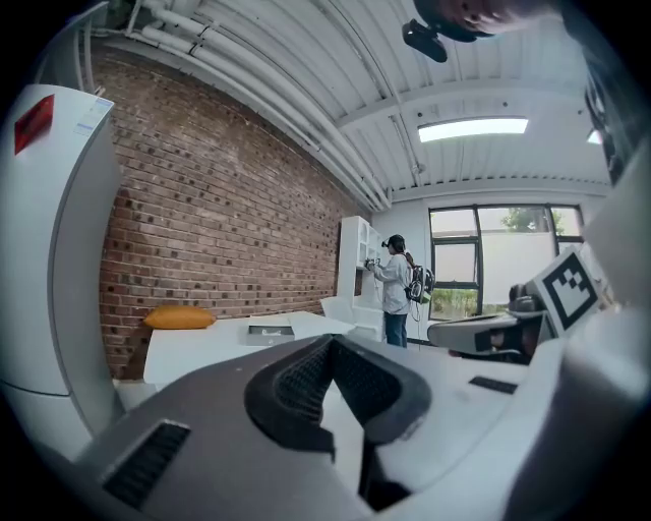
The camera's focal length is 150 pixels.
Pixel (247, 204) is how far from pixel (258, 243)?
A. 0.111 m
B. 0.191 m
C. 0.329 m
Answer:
C
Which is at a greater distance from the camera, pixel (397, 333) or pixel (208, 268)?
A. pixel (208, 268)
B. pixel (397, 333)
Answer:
B
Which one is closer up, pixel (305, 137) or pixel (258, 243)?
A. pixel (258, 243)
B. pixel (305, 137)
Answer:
A
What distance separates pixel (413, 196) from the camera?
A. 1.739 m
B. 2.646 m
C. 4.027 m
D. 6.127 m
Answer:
B
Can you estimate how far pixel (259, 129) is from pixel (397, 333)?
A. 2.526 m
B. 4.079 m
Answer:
A
